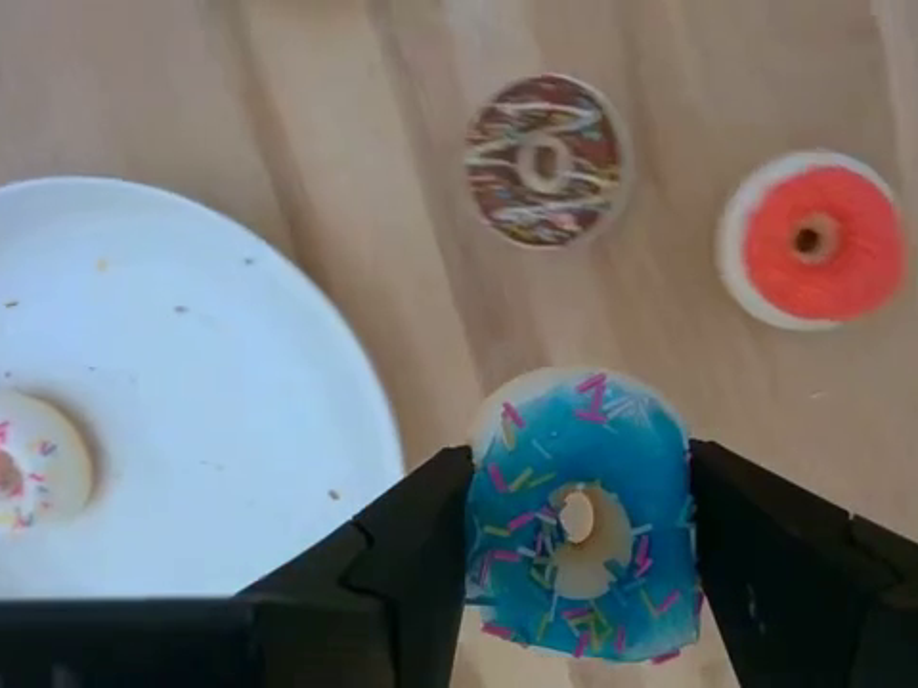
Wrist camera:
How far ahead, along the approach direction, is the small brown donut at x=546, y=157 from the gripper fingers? Approx. 86 millimeters.
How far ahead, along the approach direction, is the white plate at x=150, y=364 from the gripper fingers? Approx. 104 millimeters.
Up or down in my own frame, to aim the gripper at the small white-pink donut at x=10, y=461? Down.
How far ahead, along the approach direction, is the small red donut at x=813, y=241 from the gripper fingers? Approx. 80 millimeters.
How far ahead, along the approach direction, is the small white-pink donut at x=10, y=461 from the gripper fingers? Approx. 85 millimeters.
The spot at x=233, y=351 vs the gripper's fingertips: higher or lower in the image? Higher.
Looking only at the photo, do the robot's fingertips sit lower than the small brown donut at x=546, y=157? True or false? True.
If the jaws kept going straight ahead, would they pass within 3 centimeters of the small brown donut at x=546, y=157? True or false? False.
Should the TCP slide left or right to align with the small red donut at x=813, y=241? Right.
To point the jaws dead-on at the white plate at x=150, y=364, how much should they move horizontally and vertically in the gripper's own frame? Left 138 millimeters, down 22 millimeters.
